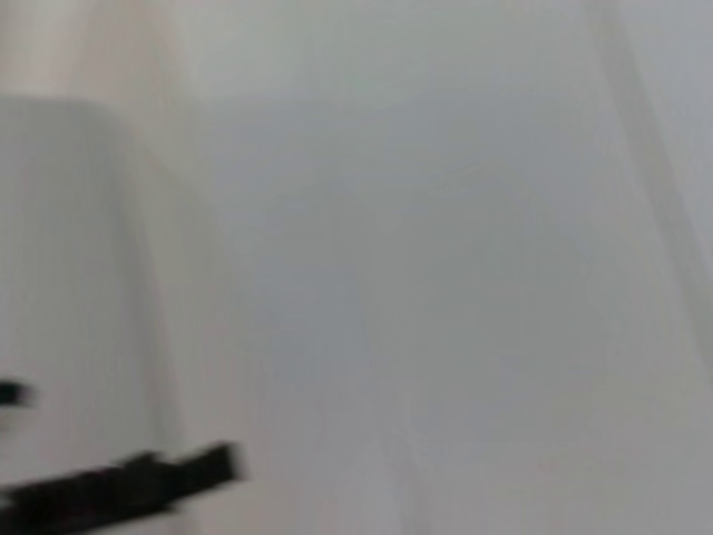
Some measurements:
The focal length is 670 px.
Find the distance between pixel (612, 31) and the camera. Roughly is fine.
49 cm

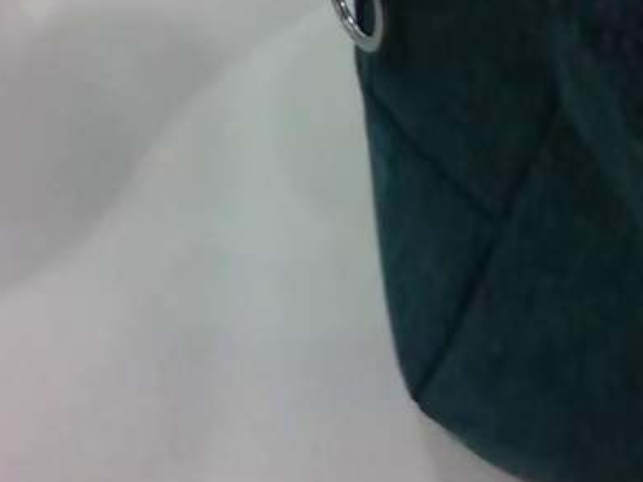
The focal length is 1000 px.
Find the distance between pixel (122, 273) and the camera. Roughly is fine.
30 cm

